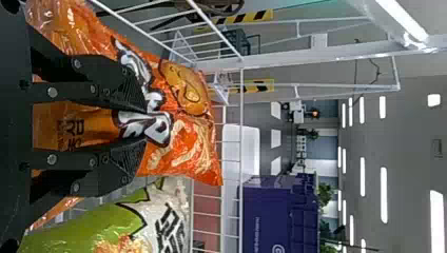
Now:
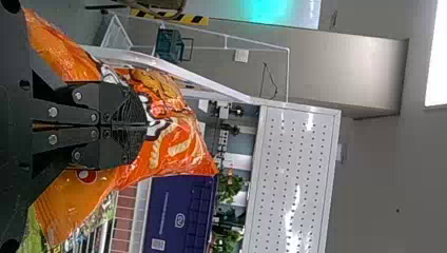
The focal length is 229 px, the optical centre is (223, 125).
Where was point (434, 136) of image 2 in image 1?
out of view
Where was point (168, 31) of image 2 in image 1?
[231, 32]
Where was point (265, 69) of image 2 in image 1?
hidden
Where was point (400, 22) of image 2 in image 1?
out of view
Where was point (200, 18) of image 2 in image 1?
[264, 12]
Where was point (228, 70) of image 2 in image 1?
hidden
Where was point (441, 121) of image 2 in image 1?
out of view
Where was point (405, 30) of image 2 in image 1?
out of view
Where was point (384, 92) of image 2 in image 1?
out of view
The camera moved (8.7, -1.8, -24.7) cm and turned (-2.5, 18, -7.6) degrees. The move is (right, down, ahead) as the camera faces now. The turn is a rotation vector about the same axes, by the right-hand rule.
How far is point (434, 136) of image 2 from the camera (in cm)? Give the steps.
In image 1: out of view, so can't triangulate
Estimated depth ≈ 171.7 cm
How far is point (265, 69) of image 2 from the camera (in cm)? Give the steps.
In image 1: hidden, so can't triangulate
Estimated depth ≈ 216.9 cm
